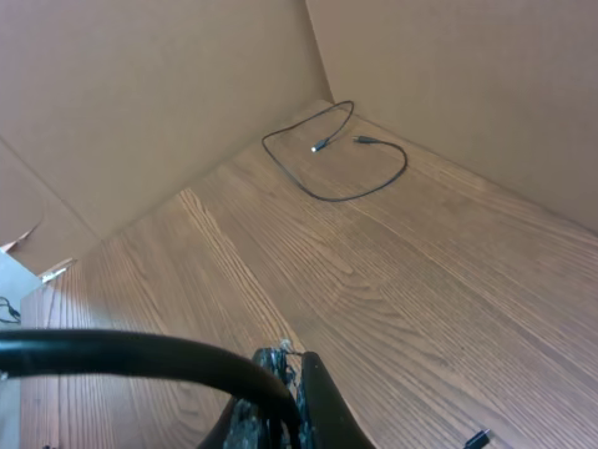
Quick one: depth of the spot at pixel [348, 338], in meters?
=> 0.529 m
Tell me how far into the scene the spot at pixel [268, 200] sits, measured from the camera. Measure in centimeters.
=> 78.3 cm
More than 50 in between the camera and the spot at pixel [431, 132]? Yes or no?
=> no
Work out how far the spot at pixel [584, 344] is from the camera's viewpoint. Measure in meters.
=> 0.430 m
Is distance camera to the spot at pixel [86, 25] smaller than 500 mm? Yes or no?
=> no
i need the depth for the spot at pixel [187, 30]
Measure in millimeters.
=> 759 mm
